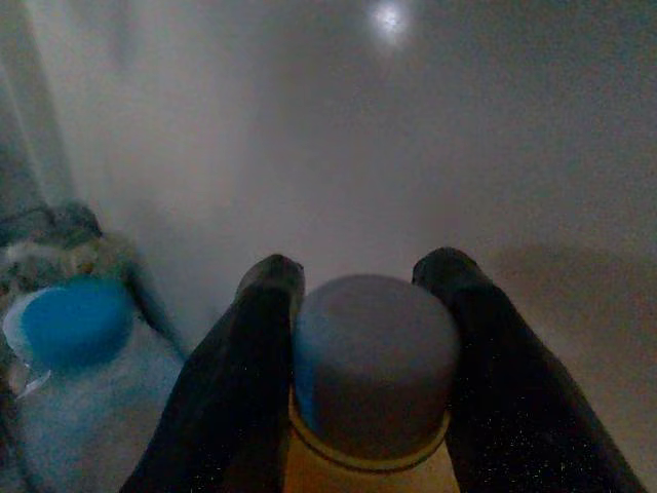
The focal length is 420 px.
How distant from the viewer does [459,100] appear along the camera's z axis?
10.1 cm

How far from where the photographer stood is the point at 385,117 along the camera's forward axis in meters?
0.120

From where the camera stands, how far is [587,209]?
90 millimetres

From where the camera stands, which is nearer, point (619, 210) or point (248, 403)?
point (248, 403)

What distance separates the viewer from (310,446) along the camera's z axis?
0.230 feet

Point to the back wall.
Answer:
(390, 15)

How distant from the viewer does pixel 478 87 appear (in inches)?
3.77

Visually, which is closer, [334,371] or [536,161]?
[334,371]

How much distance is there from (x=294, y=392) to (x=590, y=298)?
73 mm

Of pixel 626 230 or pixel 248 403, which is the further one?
pixel 626 230

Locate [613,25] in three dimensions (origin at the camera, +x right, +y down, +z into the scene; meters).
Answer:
(0.051, -0.039, 0.074)

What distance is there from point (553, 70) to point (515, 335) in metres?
0.055

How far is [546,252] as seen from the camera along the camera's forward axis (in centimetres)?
9.9

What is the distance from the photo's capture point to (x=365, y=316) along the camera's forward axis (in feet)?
0.230

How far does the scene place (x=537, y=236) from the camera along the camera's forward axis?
3.91 inches

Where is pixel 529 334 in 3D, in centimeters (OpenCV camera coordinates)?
(3.3, 1.4, 6.7)

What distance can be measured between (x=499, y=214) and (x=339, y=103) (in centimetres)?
6.1

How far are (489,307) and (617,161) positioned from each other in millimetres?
43
